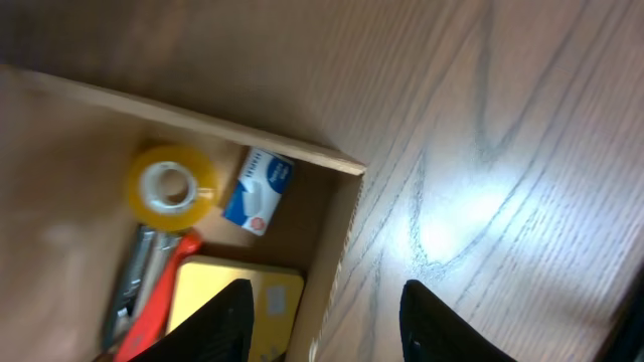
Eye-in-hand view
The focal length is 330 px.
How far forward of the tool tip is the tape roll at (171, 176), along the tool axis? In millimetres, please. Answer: 121 millimetres forward.
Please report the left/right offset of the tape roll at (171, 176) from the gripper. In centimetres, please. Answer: Looks like 9.9 centimetres left.
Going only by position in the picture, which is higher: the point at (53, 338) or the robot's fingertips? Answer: The robot's fingertips are higher in the picture.
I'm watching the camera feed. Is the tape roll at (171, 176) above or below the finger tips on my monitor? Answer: The tape roll at (171, 176) appears above the finger tips in the photo.
